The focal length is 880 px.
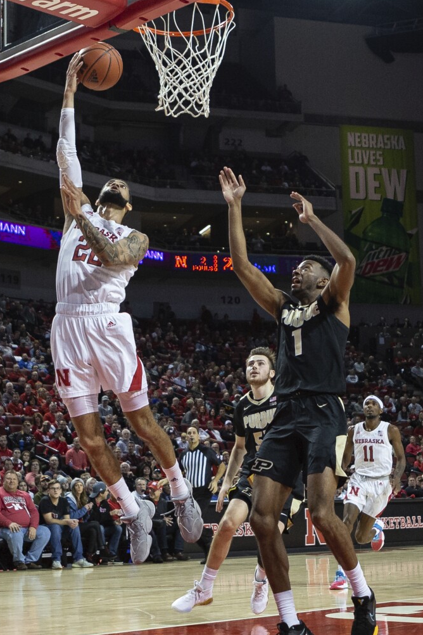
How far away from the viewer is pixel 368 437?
11.1 m

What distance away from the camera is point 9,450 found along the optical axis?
1634 cm

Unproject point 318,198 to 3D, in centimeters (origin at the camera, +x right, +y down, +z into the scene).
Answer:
(437, -486, 3624)

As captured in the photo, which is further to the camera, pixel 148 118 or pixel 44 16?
pixel 148 118

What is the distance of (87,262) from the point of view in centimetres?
583

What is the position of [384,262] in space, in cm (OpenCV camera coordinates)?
(737, -233, 3761)

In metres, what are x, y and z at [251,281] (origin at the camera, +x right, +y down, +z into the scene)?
(0.26, -0.23, 5.78)

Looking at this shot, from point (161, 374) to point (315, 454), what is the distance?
66.0 feet

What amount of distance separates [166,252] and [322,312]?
29.2m

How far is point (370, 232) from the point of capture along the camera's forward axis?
123ft

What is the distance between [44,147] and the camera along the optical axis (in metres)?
32.6

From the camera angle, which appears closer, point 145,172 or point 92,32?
point 92,32

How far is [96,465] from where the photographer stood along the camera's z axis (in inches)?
232

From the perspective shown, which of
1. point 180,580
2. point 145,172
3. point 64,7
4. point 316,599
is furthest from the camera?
point 145,172

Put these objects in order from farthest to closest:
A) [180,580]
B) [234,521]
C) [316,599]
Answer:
[180,580], [316,599], [234,521]

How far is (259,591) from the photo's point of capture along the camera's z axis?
702cm

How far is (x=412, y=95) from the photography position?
1569 inches

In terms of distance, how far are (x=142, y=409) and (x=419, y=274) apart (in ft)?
111

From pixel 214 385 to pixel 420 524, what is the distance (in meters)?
9.76

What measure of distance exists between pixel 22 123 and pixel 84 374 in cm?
3008

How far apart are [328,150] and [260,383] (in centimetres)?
3245

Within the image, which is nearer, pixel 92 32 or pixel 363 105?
pixel 92 32

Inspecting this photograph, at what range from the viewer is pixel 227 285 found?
37167 mm
